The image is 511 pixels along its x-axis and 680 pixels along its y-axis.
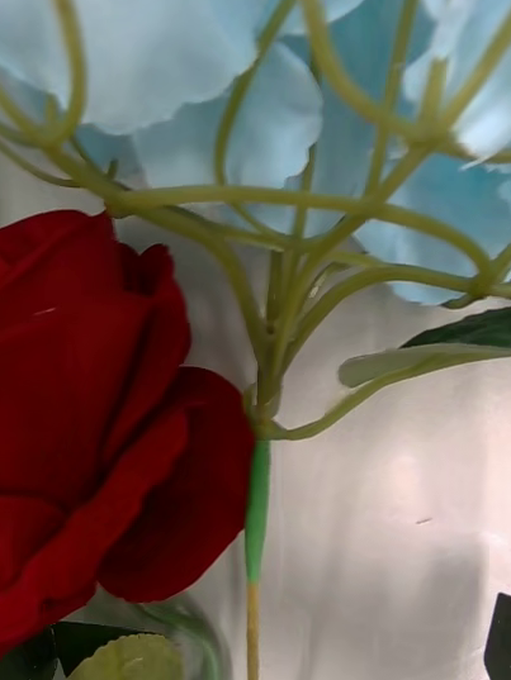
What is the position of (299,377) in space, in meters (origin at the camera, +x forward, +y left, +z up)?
(0.117, -0.010, -0.009)

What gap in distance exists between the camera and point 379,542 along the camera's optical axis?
0.396ft

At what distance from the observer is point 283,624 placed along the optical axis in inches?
5.11

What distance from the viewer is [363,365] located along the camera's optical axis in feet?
0.372

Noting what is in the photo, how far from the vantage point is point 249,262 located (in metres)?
0.114

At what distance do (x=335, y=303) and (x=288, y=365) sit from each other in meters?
0.018

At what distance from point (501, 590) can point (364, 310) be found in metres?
0.077

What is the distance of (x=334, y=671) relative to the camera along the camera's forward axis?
0.130 m

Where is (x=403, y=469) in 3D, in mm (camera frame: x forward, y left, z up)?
(116, -35, -31)

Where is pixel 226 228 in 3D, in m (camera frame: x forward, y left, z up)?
(0.111, 0.006, 0.024)

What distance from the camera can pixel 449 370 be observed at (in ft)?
0.363

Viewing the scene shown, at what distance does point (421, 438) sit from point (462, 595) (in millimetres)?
43

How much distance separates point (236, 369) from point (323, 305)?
0.026 m

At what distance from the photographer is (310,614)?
0.420ft

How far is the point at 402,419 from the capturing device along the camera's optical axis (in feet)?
0.375

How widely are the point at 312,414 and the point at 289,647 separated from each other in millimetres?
67

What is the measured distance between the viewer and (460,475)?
0.374ft

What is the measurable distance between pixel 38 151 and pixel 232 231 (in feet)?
0.165

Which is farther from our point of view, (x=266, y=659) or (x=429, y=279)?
(x=266, y=659)
